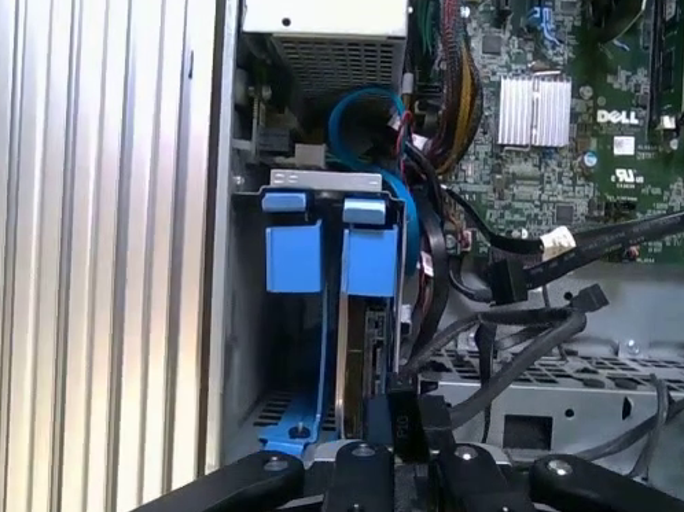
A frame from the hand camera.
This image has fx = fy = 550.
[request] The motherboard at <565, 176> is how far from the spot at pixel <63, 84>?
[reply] 343 millimeters
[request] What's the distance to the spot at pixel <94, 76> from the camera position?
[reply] The depth is 377 millimeters.
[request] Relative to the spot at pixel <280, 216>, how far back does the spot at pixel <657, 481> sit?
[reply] 35 millimeters behind.
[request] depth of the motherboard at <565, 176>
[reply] That's 337 millimeters.
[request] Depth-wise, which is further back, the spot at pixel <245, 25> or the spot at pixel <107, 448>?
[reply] I think the spot at pixel <107, 448>.
